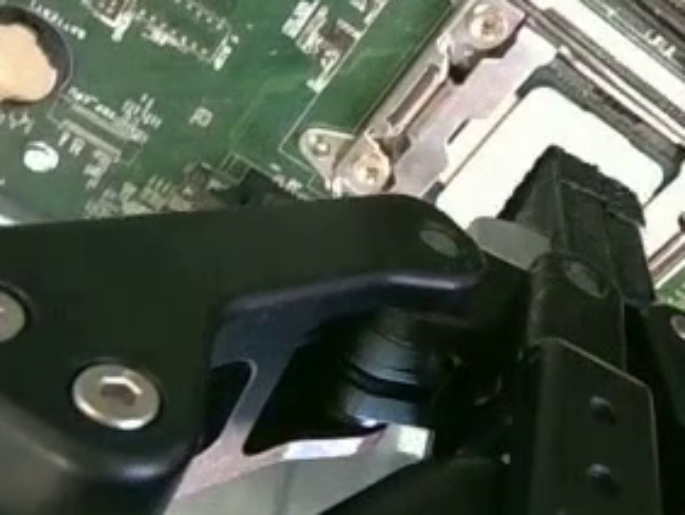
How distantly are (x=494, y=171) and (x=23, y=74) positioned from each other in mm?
110

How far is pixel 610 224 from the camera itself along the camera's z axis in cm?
14.8

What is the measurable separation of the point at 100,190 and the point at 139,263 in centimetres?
17.2

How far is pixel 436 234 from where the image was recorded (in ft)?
0.38

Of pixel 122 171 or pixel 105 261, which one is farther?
pixel 122 171

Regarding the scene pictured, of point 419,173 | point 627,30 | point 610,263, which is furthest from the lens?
point 419,173

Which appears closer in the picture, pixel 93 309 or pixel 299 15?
pixel 93 309

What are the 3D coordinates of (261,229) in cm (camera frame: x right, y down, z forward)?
(-0.8, -0.3, 10.4)

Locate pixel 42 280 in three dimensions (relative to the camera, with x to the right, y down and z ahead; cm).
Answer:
(-2.4, 0.2, 8.5)

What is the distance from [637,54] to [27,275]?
6.17 inches

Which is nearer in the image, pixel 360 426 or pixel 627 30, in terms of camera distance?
pixel 360 426

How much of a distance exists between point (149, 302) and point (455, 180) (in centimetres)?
14.7

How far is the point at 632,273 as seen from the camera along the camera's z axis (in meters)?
0.14

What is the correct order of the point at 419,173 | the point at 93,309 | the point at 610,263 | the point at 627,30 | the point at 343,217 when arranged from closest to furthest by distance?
the point at 93,309
the point at 343,217
the point at 610,263
the point at 627,30
the point at 419,173

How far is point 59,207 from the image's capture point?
0.26 metres

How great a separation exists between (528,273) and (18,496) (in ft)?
0.24

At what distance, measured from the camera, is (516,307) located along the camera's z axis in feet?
0.39

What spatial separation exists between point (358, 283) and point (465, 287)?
0.051 ft

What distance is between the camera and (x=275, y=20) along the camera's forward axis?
0.722 ft

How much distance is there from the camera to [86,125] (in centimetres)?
24.7

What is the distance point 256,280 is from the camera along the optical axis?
9.6cm

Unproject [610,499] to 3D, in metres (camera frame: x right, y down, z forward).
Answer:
(0.023, 0.021, 0.081)

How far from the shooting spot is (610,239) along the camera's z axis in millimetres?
144
